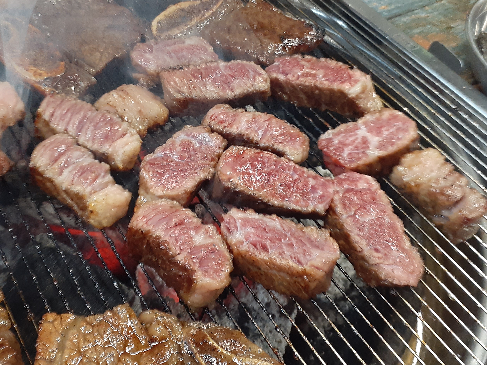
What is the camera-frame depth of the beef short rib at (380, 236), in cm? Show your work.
Edges: (336, 175), (400, 286)
Physical size parallel to the image plane ~ 5.3 cm
Size in pixels = sqrt((400 - 336)**2 + (286 - 175)**2) = 128 px
Focal length ~ 570 px
Depth = focal length * physical size / size in pixels = 570 * 5.3 / 128 = 23.6 cm
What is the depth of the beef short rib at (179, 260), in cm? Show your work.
Edges: (136, 206), (225, 287)
Physical size parallel to the image plane ~ 4.5 cm
Size in pixels = sqrt((225 - 136)**2 + (287 - 206)**2) = 120 px
Depth = focal length * physical size / size in pixels = 570 * 4.5 / 120 = 21.4 cm
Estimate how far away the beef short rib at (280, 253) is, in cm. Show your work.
Edges: (220, 223), (339, 256)
Physical size parallel to the image plane ~ 5.0 cm
Size in pixels = sqrt((339 - 220)**2 + (256 - 223)**2) = 123 px
Depth = focal length * physical size / size in pixels = 570 * 5.0 / 123 = 23.2 cm
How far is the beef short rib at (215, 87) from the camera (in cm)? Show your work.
Edges: (164, 96), (268, 76)
Physical size parallel to the image plane ~ 5.6 cm
Size in pixels = sqrt((268 - 164)**2 + (96 - 76)**2) = 106 px
Depth = focal length * physical size / size in pixels = 570 * 5.6 / 106 = 30.1 cm
